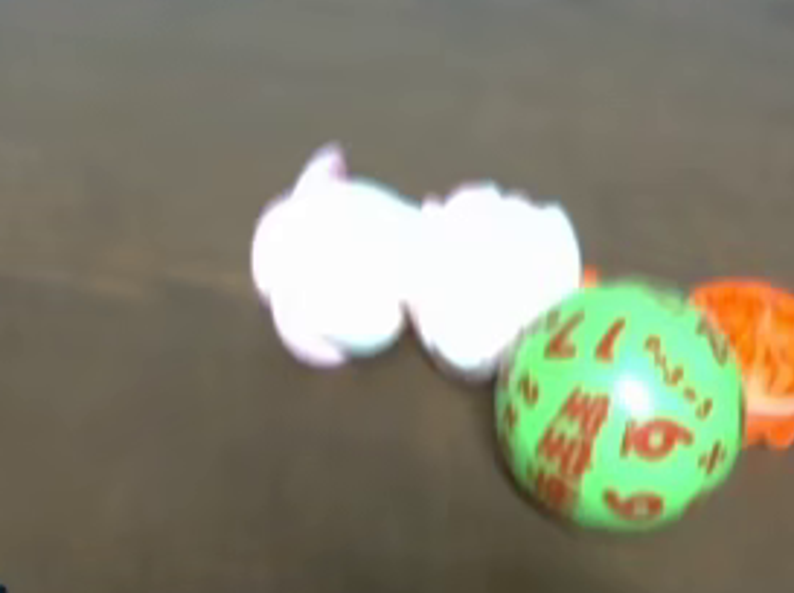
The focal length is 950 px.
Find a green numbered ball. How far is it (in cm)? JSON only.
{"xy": [623, 376], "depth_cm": 22.6}
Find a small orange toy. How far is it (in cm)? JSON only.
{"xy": [778, 329], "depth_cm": 28.9}
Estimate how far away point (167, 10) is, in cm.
46.3
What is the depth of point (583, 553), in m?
0.26
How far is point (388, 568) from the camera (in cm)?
25.4
